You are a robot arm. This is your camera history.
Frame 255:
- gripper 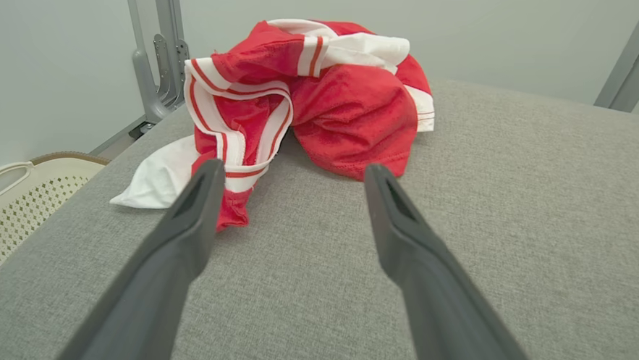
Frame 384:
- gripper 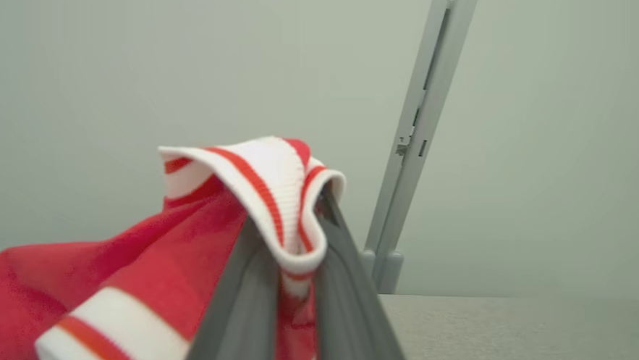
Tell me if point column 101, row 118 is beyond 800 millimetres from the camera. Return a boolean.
false
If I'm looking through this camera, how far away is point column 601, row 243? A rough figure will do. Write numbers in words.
eight hundred ninety-eight millimetres
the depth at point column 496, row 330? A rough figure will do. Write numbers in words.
four hundred forty-four millimetres
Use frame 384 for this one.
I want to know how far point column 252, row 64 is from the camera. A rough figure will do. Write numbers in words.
five hundred forty-seven millimetres
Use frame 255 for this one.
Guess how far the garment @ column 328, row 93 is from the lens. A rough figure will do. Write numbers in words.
two hundred sixty millimetres
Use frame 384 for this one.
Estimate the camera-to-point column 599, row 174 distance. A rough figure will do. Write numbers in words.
eight hundred four millimetres
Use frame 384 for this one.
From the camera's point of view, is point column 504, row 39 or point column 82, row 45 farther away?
point column 504, row 39
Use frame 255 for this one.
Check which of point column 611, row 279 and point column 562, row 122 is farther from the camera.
point column 562, row 122
